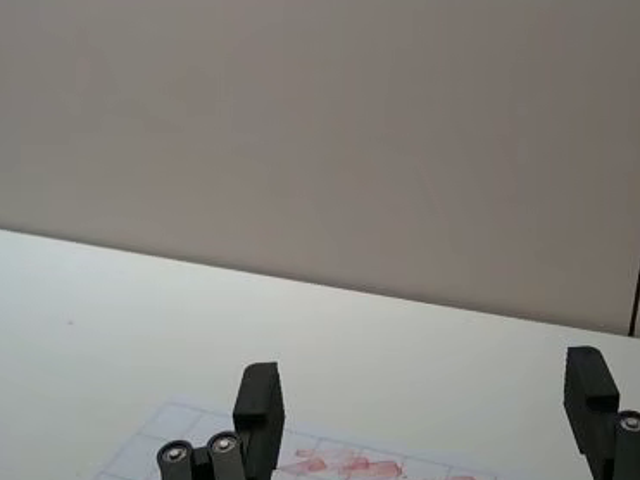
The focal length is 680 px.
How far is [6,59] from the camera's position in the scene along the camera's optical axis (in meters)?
0.740

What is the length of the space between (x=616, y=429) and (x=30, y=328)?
61.2 cm

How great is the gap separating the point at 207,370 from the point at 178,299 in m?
0.116

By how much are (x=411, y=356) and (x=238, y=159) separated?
25.4cm

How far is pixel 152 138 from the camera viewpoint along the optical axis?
27.83 inches

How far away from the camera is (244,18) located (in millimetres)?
611

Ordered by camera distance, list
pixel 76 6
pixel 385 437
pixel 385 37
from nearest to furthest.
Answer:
pixel 385 437 → pixel 385 37 → pixel 76 6

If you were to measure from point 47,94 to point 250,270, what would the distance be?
0.281m

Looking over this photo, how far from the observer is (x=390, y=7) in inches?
21.72

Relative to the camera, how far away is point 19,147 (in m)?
0.784

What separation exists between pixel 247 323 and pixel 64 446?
0.595ft

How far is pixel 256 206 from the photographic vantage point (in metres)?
0.690

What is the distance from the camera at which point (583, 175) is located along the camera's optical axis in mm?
544

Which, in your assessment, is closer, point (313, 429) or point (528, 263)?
point (313, 429)

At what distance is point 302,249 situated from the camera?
2.261 feet

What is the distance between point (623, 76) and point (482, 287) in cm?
22.9

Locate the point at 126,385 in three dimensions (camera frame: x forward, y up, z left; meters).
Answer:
(0.579, -0.117, 0.154)

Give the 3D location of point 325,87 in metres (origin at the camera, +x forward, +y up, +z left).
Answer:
(0.606, 0.137, -0.005)

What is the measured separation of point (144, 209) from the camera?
0.750m

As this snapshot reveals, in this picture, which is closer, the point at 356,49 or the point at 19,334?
the point at 356,49

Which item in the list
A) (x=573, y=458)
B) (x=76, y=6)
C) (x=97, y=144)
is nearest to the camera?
(x=573, y=458)

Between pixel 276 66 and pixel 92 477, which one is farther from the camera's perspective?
pixel 276 66

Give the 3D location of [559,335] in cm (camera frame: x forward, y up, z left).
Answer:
(59.3, -8.6, -21.5)
